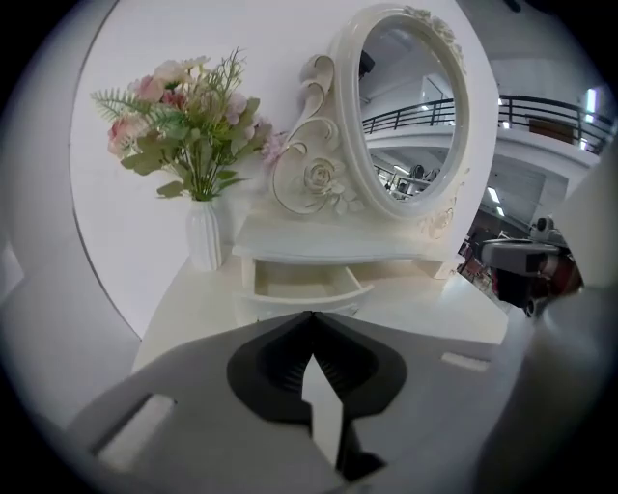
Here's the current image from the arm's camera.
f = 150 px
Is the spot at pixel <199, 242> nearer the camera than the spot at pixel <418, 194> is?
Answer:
Yes.
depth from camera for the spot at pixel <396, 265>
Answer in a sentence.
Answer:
In this image, the depth of the spot at pixel <396, 265> is roughly 428mm.
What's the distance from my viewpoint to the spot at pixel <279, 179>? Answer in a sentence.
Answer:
From where the picture was taken, the spot at pixel <279, 179> is about 245mm away.
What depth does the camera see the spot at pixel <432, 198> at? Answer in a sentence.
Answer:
The spot at pixel <432, 198> has a depth from the camera of 380mm.
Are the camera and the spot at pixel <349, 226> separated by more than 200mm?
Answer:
Yes.
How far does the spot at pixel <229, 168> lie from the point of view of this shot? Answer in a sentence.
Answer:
The depth of the spot at pixel <229, 168> is 230mm.
